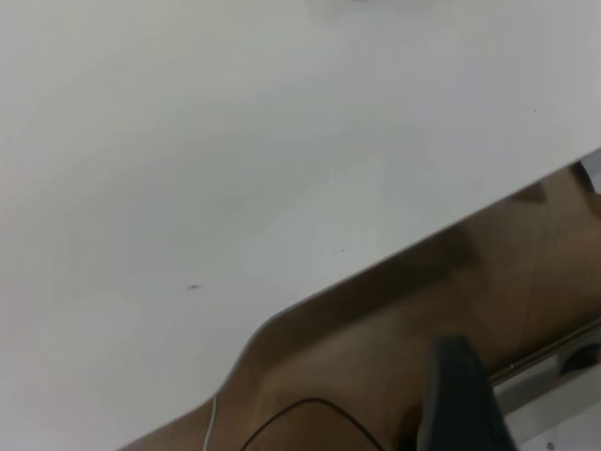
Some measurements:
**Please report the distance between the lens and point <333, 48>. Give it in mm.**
Approximately 384 millimeters.

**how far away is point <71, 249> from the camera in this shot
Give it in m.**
Approximately 0.363 meters.

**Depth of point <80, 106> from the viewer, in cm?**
Approximately 38.6 centimeters.

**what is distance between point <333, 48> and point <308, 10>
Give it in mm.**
Approximately 29 millimeters.

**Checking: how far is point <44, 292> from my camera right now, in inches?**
Approximately 14.1 inches.

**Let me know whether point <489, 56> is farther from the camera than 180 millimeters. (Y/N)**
Y.

